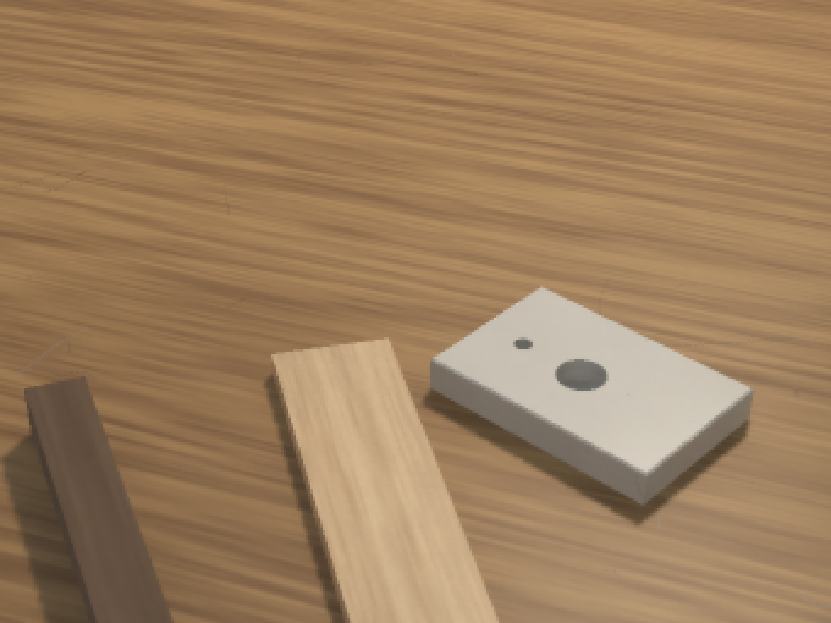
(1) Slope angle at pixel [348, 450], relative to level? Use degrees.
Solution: 0
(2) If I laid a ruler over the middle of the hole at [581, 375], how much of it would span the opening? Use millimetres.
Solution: 12
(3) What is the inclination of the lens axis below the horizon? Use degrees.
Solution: 35
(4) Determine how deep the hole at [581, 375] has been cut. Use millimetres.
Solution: 6
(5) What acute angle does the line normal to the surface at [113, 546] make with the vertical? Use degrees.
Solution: 0
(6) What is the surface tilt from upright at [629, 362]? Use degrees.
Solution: 90
